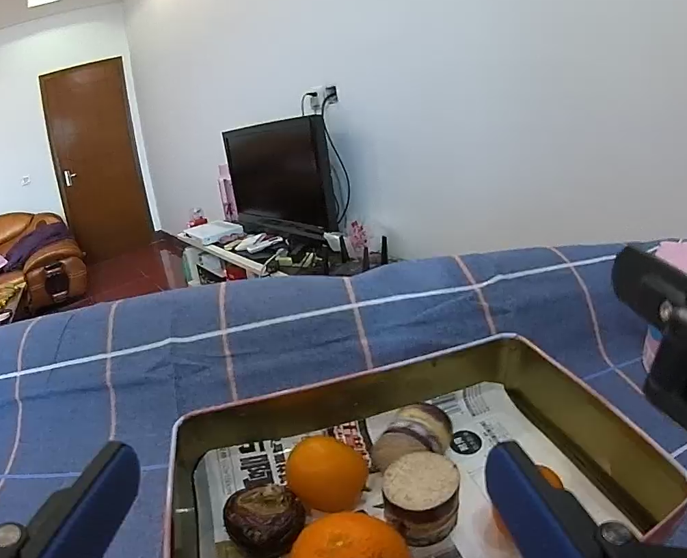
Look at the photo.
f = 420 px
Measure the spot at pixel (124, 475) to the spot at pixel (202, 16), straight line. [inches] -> 108.2 inches.
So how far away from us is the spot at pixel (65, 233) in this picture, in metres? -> 2.961 metres.
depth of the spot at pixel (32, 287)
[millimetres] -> 2451 millimetres.
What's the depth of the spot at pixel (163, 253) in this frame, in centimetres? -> 371.9 centimetres.
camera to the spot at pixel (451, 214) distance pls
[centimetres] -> 127.9 centimetres.
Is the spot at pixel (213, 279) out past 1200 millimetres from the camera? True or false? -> True.
